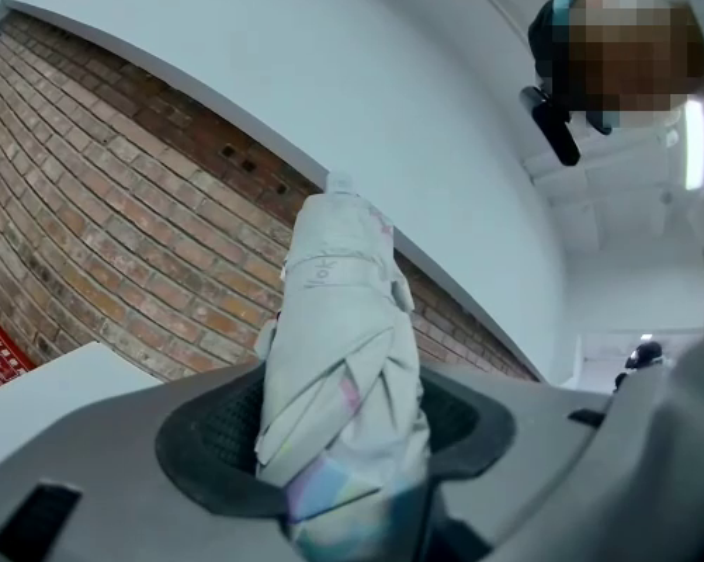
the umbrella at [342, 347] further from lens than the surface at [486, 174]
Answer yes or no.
no
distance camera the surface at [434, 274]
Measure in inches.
30.6 in
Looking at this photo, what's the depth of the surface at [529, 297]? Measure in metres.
1.213 m
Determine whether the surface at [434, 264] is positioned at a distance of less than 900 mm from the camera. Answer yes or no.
yes
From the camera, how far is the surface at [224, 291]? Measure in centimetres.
50.4 cm
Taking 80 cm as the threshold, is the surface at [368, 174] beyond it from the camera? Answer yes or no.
no
